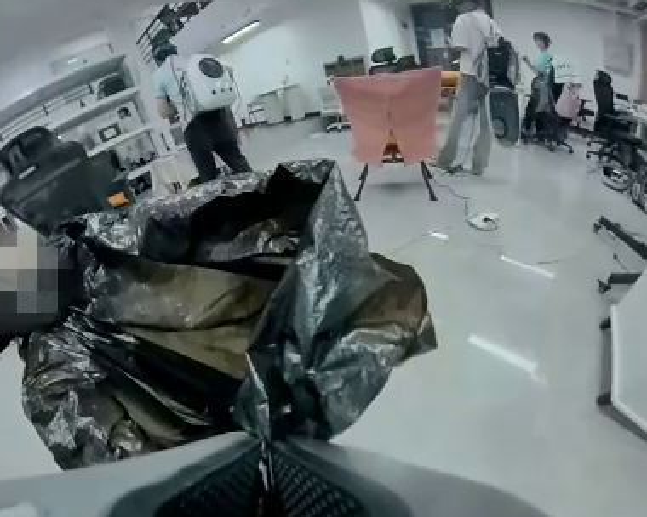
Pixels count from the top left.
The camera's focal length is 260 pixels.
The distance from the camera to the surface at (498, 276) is 1.2 m.
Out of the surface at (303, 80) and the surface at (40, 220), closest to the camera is the surface at (40, 220).
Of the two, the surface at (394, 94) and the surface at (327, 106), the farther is the surface at (327, 106).
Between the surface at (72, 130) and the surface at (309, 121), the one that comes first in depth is the surface at (72, 130).
